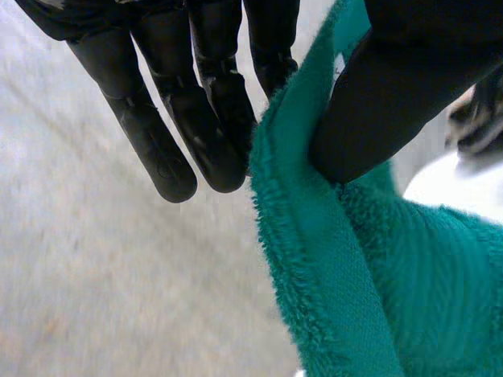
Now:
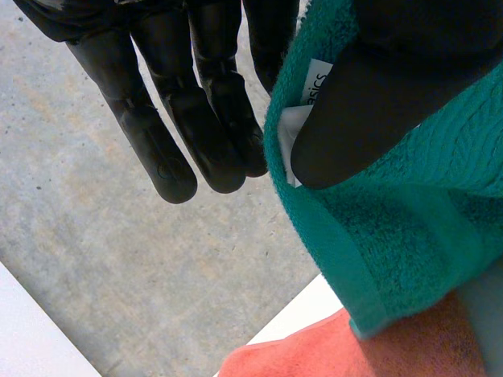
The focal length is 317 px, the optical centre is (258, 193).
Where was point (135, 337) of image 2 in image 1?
out of view
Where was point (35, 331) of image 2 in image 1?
out of view
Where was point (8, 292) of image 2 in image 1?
out of view
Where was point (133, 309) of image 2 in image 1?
out of view
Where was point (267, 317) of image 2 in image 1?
out of view
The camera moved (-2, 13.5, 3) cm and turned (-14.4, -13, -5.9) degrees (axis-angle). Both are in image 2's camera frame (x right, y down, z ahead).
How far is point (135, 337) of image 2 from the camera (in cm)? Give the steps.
Same point in image 1: out of view, so can't triangulate
Estimated depth ≈ 56.7 cm
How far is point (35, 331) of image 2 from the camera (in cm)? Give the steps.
Same point in image 1: out of view, so can't triangulate
Estimated depth ≈ 50.0 cm
